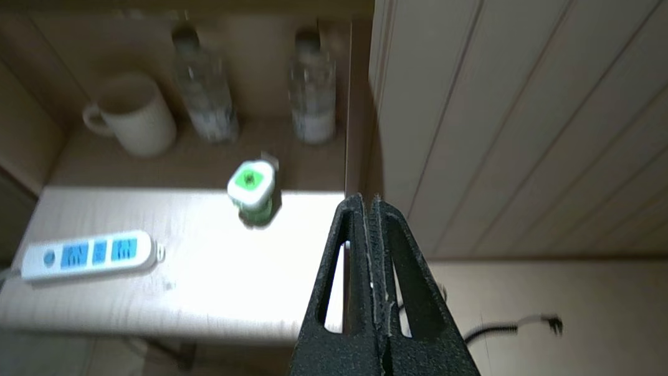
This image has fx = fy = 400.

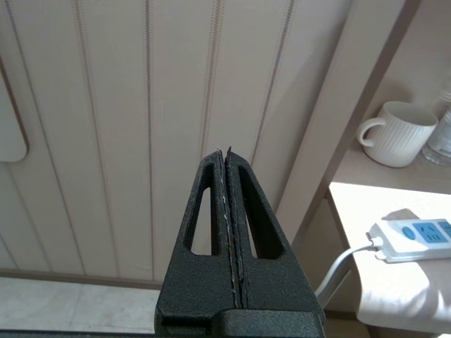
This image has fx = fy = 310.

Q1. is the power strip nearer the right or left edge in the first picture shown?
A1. Left

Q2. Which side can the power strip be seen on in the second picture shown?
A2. Right

